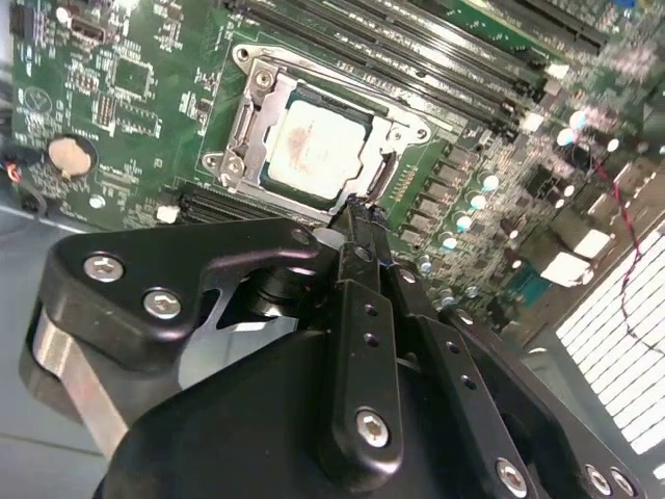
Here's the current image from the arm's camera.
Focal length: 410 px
Prompt: Determine whether the cpu at [312, 149] is positioned farther from the camera than the spot at [439, 236].
Response: No

Prompt: How far off is the spot at [289, 191] from whoever took this picture (m)? No need to be exact.
Response: 0.22

Prompt: how far away is the spot at [541, 284] from the camera in this shot
In m, please. No need to be exact.
Response: 0.25

Prompt: If I'm looking through this camera, how far away is the spot at [319, 132] (m)? No need to be exact.
Response: 0.20

Prompt: How far is the spot at [275, 236] from me, looking through this camera (m)? No need to be exact.
Response: 0.11

